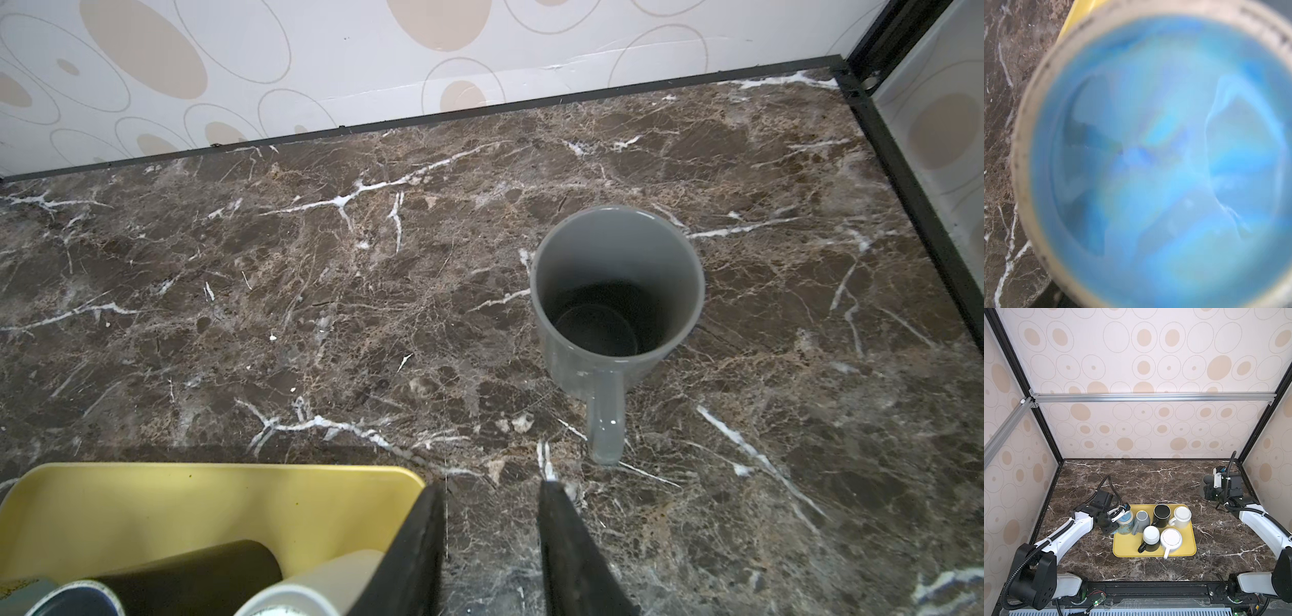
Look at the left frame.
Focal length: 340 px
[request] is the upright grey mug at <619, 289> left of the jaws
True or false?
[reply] False
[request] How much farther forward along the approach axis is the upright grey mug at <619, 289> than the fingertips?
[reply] Roughly 15.8cm.
